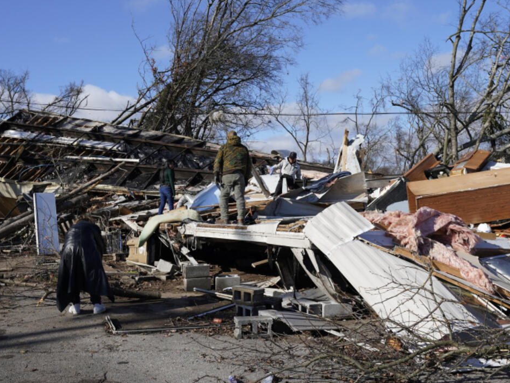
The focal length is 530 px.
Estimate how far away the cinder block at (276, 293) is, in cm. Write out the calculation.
Endpoints: (264, 289), (289, 292)
Real size ≈ 37.3 cm
Apparent size = √((289 − 264)² + (292 − 289)²) = 25 px
Depth = focal length × real size ÷ apparent size = 530 × 37.3 ÷ 25 = 790.8 cm
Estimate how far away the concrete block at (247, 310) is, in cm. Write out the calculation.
Endpoints: (235, 307), (259, 309)
Real size ≈ 28.9 cm
Apparent size = √((259 − 235)² + (309 − 307)²) = 24 px
Depth = focal length × real size ÷ apparent size = 530 × 28.9 ÷ 24 = 638.2 cm
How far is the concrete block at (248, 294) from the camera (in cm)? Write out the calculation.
Endpoints: (232, 293), (263, 296)
Real size ≈ 37.8 cm
Apparent size = √((263 − 232)² + (296 − 293)²) = 31 px
Depth = focal length × real size ÷ apparent size = 530 × 37.8 ÷ 31 = 646.3 cm
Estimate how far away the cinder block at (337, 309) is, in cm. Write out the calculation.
Endpoints: (321, 310), (352, 310)
Real size ≈ 37.1 cm
Apparent size = 352 − 321 = 31 px
Depth = focal length × real size ÷ apparent size = 530 × 37.1 ÷ 31 = 634.3 cm
